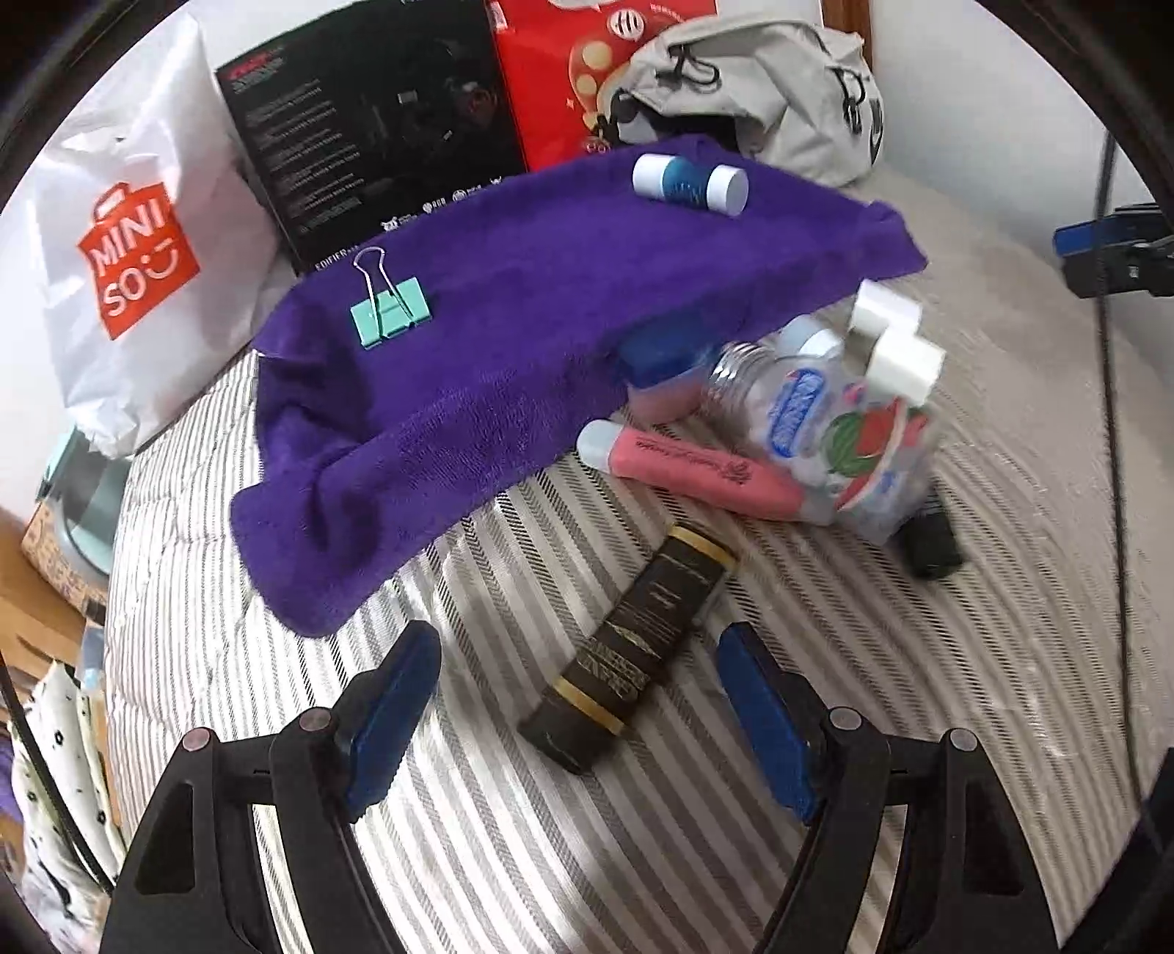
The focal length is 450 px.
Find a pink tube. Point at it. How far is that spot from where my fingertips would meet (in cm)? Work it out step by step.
Where the fingertips would meet: at (579, 626), depth ≈ 13.1 cm
Pink tube: at (698, 470), depth ≈ 14.0 cm
Forward = object depth - fingertip depth = 14.0 - 13.1 = 0.9 cm
Right of the fingertips ≈ 3.8 cm
Down from the fingertips ≈ -4.7 cm
Straight-line distance = sqrt(forward^2 + right^2 + down^2) = sqrt(0.9^2 + 3.8^2 + (-4.7)^2) = 6.1 cm
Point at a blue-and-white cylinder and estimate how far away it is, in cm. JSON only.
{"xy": [690, 184], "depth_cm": 23.3}
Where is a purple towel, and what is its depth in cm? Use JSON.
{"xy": [514, 316], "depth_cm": 20.9}
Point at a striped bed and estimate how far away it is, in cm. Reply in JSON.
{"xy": [918, 661], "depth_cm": 10.3}
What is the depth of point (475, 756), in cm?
11.4
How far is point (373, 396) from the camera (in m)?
0.195
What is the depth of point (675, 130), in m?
0.309
